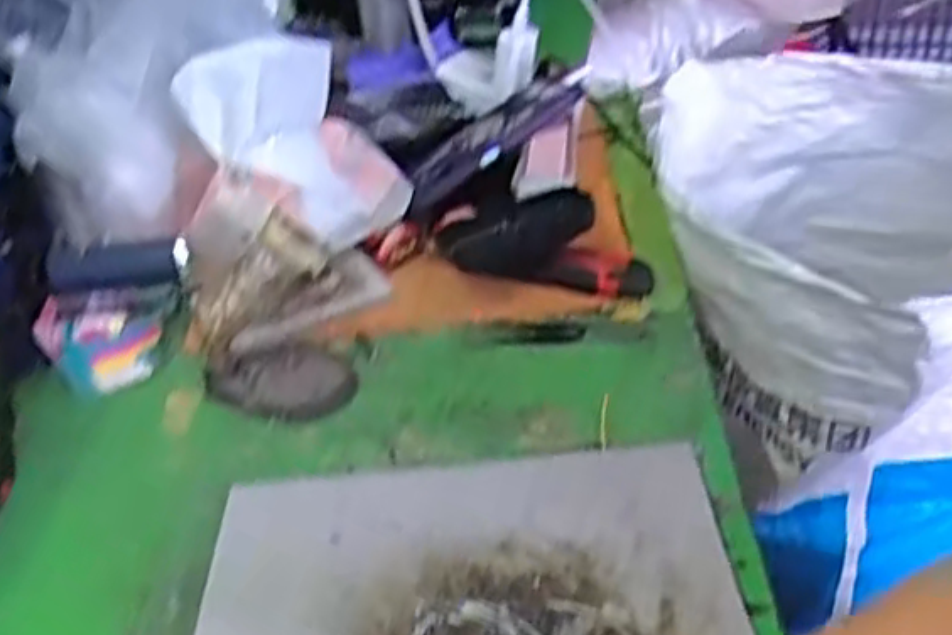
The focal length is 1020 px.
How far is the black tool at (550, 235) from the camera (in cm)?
71.7
